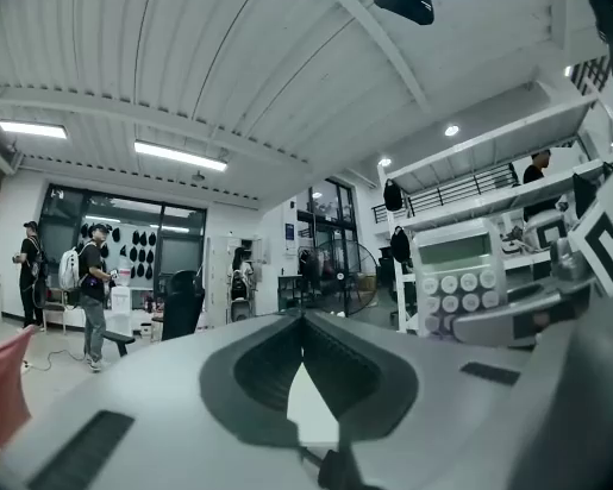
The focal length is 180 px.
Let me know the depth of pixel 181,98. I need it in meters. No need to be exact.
Looks like 1.26 m.
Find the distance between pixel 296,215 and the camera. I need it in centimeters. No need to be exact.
Close to 512 cm.
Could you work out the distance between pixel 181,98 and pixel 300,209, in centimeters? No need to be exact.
About 453 cm apart.
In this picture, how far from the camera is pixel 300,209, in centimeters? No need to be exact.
About 563 cm from the camera.
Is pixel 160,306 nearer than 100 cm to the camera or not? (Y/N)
N
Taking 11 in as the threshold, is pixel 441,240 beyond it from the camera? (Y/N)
N
